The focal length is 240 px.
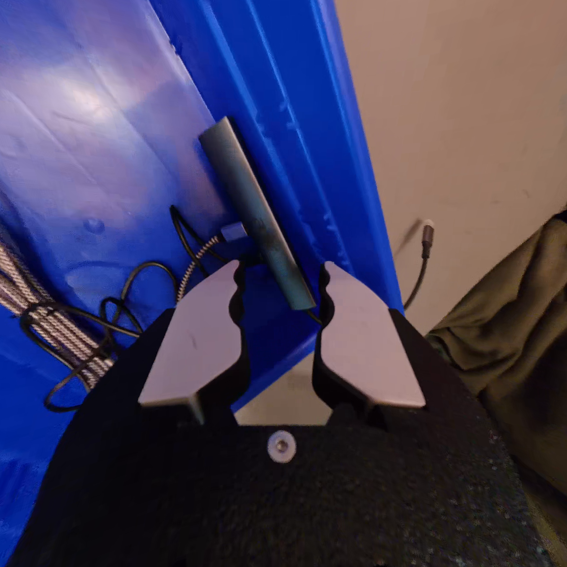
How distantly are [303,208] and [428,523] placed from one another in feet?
0.394

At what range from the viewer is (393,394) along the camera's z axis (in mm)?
63

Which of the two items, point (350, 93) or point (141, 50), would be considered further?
point (141, 50)

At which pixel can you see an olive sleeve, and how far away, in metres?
(506, 322), 0.367 metres

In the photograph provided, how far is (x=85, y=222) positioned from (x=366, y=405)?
6.53 inches

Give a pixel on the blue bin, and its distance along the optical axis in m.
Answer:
(306,128), 0.087 m

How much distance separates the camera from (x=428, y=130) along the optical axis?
210mm

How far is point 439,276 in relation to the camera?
1.023 ft

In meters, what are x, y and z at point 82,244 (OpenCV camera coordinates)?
(-0.117, -0.023, 0.138)

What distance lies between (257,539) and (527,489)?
535mm

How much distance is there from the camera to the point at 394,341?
0.078 m

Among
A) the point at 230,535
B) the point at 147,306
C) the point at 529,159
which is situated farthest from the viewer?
the point at 529,159

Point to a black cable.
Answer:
(186, 244)

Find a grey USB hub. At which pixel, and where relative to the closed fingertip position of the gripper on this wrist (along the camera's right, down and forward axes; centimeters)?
(254, 211), offset (-1.6, -3.0, -0.9)

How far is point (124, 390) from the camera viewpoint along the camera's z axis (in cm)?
6.3

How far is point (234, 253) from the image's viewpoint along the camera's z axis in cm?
17.9

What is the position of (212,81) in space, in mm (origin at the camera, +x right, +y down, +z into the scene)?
(-34, -96, 113)

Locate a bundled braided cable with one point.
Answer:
(52, 322)

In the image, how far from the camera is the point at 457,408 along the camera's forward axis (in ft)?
0.196

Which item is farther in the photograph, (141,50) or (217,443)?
(141,50)

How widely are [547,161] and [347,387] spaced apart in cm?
44.3

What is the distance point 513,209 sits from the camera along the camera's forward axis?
31.8cm
